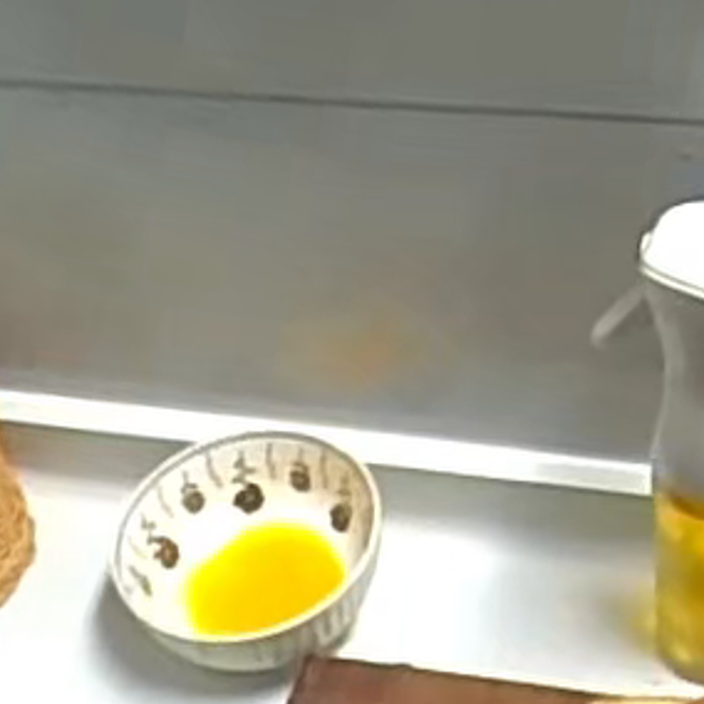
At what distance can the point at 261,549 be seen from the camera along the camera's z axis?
71.0 cm

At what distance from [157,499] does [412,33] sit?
0.819 ft

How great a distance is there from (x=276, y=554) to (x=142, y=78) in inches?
9.11

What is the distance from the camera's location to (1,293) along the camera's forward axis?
787mm

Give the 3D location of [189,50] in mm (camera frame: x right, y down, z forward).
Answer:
(-59, -110, 571)

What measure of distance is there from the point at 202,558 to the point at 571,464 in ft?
0.572

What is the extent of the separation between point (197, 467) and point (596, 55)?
0.263 metres

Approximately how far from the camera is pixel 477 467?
26.94 inches

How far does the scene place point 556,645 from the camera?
2.292 feet

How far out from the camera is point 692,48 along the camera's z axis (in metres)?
0.544

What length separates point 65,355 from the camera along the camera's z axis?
81.5 cm

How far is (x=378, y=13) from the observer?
550 millimetres

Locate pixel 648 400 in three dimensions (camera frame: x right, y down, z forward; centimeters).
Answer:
(15.1, 2.5, 77.6)

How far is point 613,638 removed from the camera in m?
0.679

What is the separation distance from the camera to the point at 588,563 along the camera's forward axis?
675mm

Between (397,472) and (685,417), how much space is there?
197mm

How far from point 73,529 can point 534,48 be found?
34.3cm

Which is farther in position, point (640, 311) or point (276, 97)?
point (276, 97)

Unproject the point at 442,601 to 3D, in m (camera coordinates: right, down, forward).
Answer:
(0.042, 0.116, 0.719)
